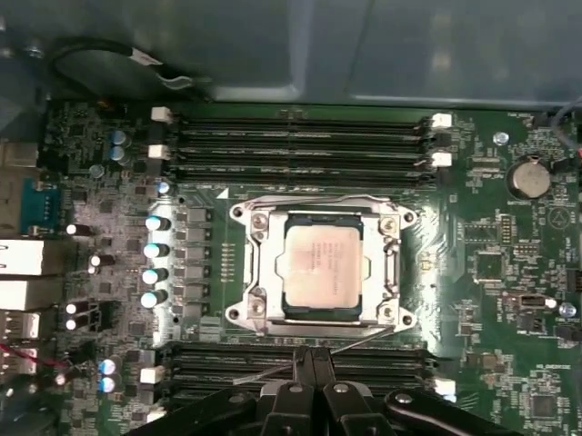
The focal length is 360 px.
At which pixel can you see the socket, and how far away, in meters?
(250, 263), 0.195 meters

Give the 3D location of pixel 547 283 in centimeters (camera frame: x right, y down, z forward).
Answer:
(14.2, 3.4, 19.6)

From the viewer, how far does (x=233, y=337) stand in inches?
7.71

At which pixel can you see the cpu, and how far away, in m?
[324, 263], 0.190 m

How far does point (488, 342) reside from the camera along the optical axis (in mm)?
194

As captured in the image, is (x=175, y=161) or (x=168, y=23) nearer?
(x=168, y=23)

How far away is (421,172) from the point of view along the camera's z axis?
0.20 meters

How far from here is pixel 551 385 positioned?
19.3cm

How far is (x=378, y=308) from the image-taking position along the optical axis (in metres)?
0.19

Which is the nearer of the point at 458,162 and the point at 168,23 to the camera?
the point at 168,23

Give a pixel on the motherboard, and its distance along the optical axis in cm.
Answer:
(491, 263), 19.7 cm

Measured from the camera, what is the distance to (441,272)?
19.7 cm

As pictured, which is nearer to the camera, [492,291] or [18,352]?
[18,352]

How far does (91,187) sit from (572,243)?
27.1 centimetres

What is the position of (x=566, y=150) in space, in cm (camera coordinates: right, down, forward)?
(15.6, -4.0, 20.1)

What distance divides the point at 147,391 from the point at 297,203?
0.399ft

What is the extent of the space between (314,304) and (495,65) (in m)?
0.14

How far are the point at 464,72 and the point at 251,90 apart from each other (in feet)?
0.35

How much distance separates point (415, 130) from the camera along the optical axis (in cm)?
19.8

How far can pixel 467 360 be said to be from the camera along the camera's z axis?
0.19 meters
